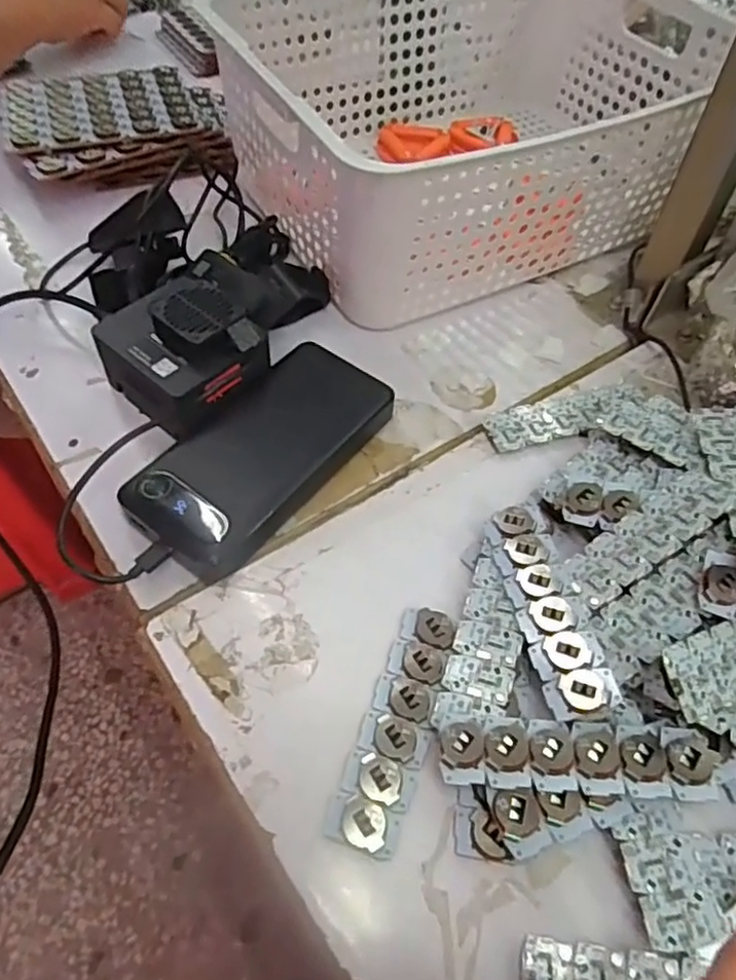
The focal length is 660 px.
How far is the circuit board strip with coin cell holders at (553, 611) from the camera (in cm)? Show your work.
Opposite edges: (507, 508), (591, 718)
Physical size ≈ 10.5 cm
Apparent size = sqrt((591 - 507)^2 + (718 - 508)^2) = 226 px
Distance from the camera = focal length * physical size / apparent size = 660 * 10.5 / 226 = 30.7 cm
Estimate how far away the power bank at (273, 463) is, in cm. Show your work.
Opposite edges: (161, 545), (348, 364)
Physical size ≈ 14.6 cm
Apparent size = sqrt((348 - 161)^2 + (545 - 364)^2) = 260 px
Distance from the camera = focal length * physical size / apparent size = 660 * 14.6 / 260 = 37.1 cm
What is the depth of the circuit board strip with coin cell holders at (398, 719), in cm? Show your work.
Opposite edges: (434, 609), (355, 848)
Physical size ≈ 10.9 cm
Apparent size = sqrt((434 - 355)^2 + (848 - 609)^2) = 252 px
Distance from the camera = focal length * physical size / apparent size = 660 * 10.9 / 252 = 28.5 cm
